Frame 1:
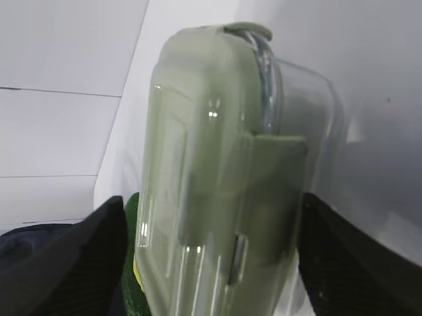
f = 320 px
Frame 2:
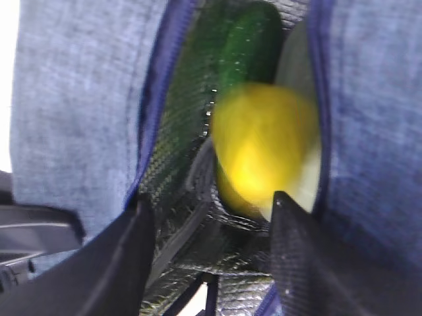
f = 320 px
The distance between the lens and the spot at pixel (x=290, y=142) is five inches.
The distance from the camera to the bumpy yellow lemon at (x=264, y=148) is five inches.
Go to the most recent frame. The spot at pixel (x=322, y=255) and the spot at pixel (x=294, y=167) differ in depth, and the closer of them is the spot at pixel (x=322, y=255).
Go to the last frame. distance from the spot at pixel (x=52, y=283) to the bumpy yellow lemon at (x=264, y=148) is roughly three inches
